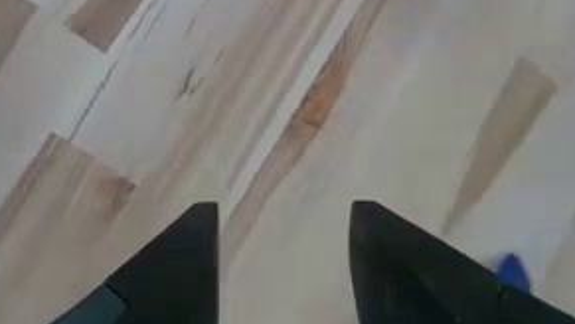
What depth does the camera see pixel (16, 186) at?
About 10.2 inches
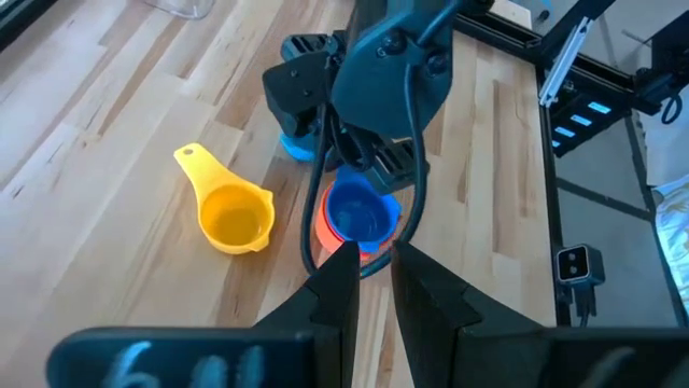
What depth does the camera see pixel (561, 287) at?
About 18.2 inches
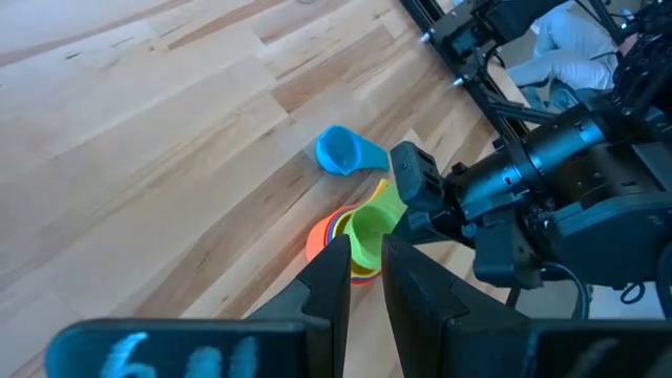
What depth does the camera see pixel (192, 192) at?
About 13.9 inches
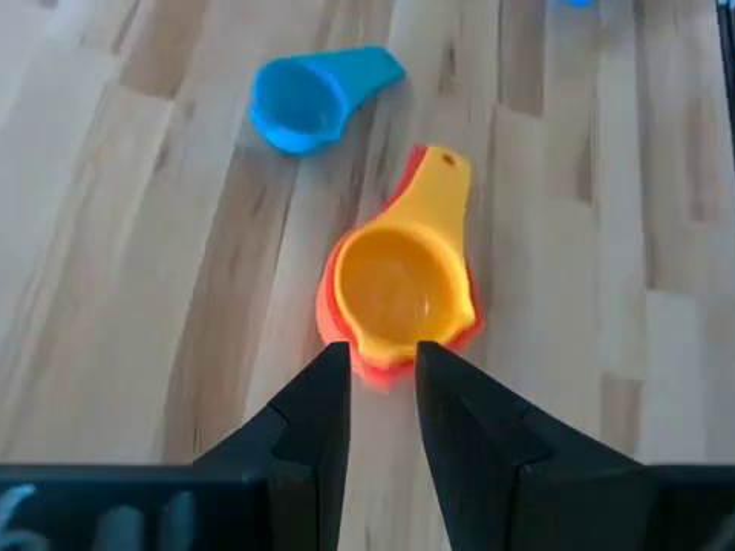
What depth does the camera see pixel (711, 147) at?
About 17.4 inches
